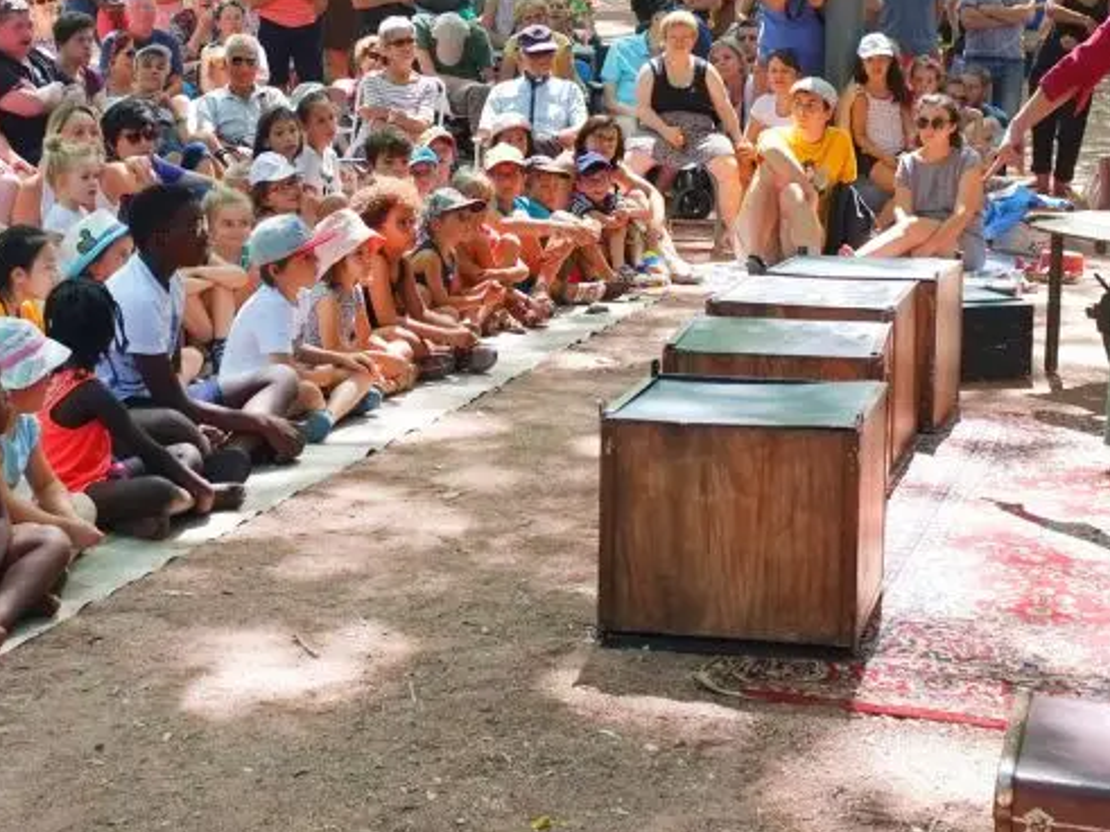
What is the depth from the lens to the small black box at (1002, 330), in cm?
905.5
